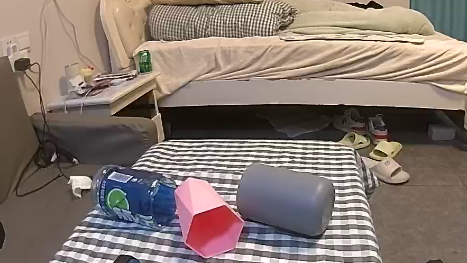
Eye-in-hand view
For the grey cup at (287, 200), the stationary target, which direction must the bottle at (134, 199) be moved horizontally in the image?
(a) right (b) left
(a) right
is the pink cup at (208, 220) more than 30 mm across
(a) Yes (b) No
(a) Yes
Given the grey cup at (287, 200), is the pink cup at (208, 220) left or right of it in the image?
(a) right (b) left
(b) left
